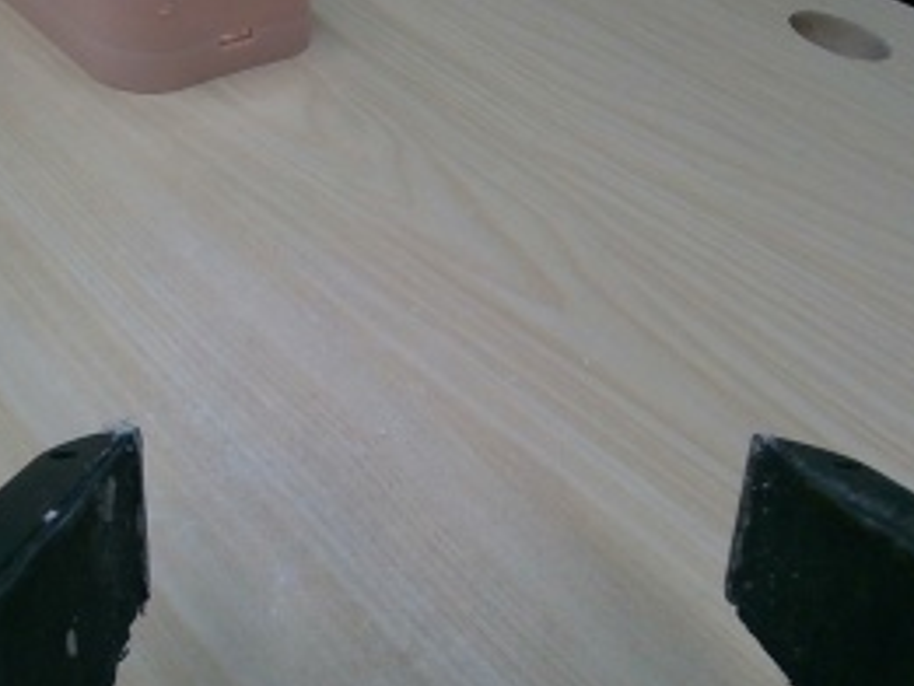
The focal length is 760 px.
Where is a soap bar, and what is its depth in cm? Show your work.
Pixel: (155, 40)
Endpoints: (57, 43), (306, 43)
Span in the image = 306 - 57 = 249 px
Physical span ≈ 8.4 cm
Distance from the camera = focal length · physical span / span in the image = 760 · 8.4 / 249 = 25.6 cm
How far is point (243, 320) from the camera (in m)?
0.189
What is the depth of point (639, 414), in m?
0.188
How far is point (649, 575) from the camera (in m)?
0.160
